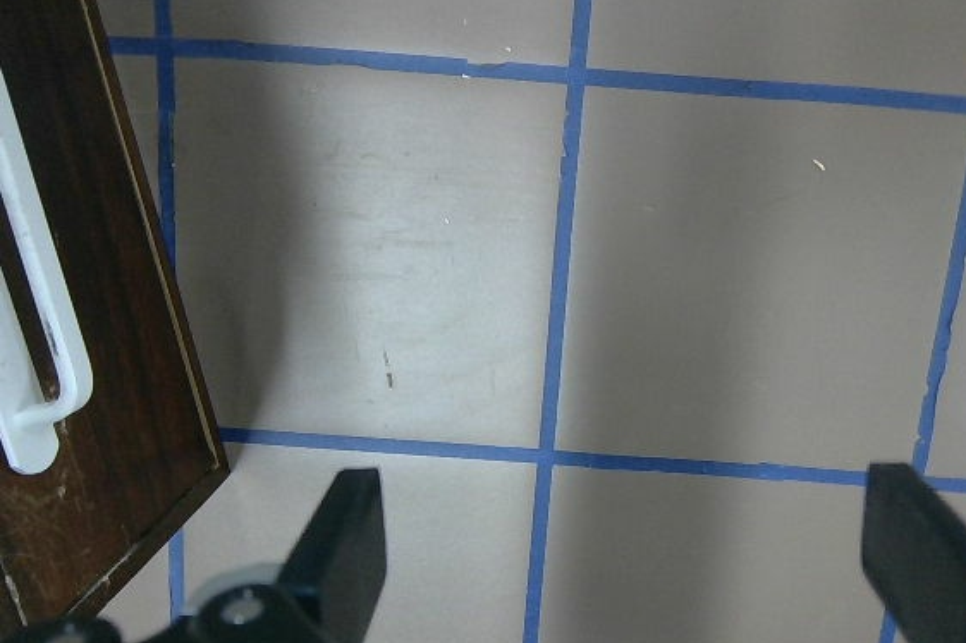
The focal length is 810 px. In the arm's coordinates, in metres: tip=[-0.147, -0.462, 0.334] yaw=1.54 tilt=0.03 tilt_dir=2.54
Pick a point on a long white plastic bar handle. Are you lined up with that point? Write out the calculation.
Long white plastic bar handle: at (28, 435)
Going straight down, the gripper lands at: (588, 254)
Gap right in the picture ≈ -0.235 m
Gap up in the picture ≈ -0.048 m
Picture right, in the arm's axes = (cos(yaw), sin(yaw)) = (cos(1.54), sin(1.54)) = (0.031, 1.000)
Picture up, in the arm's axes = (-sin(yaw), cos(yaw)) = (-1.000, 0.031)
Move = gap right × picture right + gap up × picture up = -0.235 × (0.031, 1.000) + (-0.048) × (-1.000, 0.031) = (0.041, -0.236) m
Goal = tip + move = (-0.147, -0.462) + (0.041, -0.236) = (-0.106, -0.698) m
Length of the move = √(0.041² + (-0.236)²) = 0.240 m
Lined up (within 0.02 m)? 0.240 ≥ 0.02, so no
